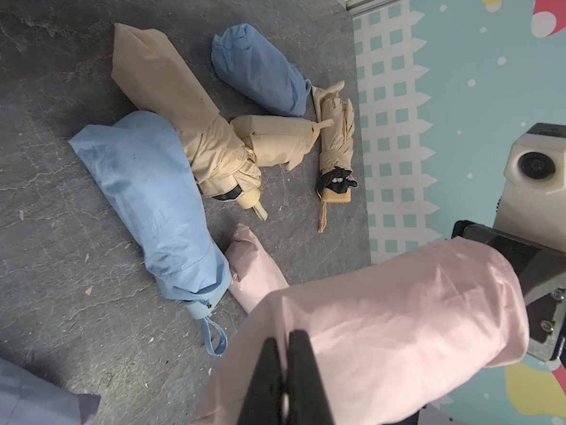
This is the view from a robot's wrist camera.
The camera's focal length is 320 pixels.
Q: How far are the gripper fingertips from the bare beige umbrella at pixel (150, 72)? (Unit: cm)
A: 22.4 centimetres.
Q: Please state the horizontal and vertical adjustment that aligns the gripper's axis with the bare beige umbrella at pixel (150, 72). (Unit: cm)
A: 10.2 centimetres left, then 4.1 centimetres up.
